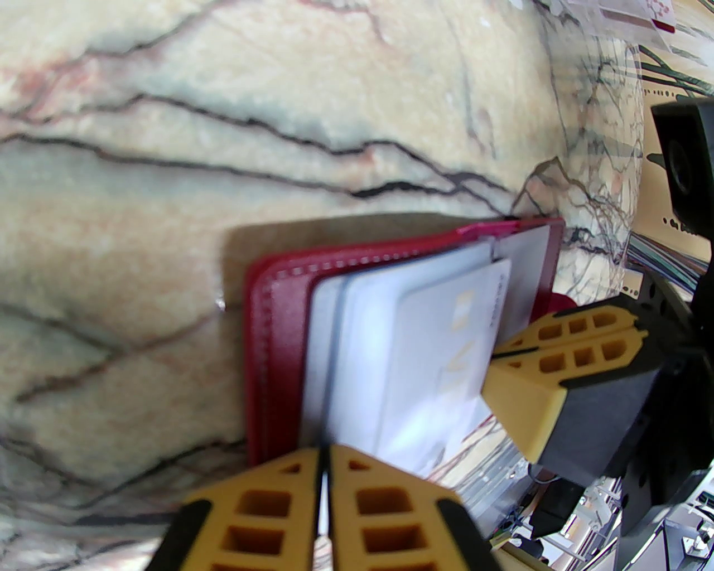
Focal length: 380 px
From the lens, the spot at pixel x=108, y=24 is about 4 cm away.
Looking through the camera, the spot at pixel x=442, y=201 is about 9 cm away.
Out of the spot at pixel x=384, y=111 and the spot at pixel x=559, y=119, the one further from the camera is the spot at pixel x=559, y=119.
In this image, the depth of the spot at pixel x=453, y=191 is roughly 10 cm.
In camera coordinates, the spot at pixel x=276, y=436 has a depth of 8 cm.
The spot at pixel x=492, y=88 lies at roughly 9 cm from the camera.
